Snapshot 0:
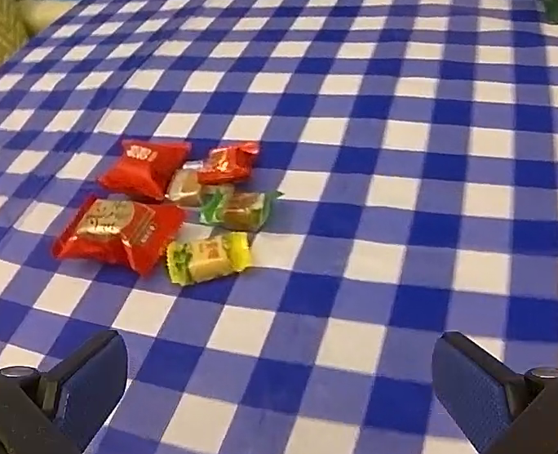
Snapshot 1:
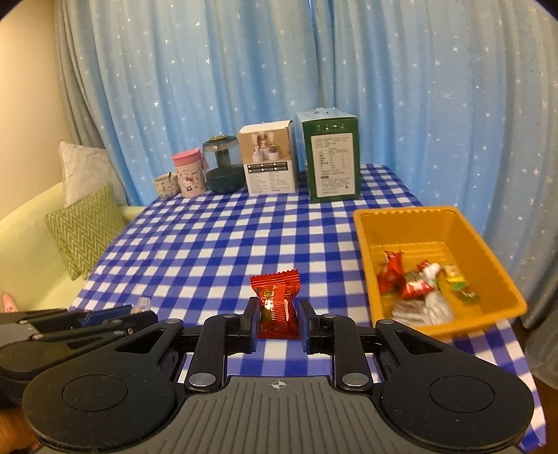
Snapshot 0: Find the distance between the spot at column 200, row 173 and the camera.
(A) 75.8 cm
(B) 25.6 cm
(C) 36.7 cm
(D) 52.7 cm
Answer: C
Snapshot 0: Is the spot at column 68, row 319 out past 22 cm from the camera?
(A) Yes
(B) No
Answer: A
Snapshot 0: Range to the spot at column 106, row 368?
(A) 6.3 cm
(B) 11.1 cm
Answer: B
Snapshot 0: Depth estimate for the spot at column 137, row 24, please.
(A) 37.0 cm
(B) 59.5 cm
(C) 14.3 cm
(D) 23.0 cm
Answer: B
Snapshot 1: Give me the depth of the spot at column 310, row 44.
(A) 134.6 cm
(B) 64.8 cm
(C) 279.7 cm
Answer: B
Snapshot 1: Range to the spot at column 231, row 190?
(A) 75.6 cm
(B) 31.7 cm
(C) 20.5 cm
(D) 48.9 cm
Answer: A
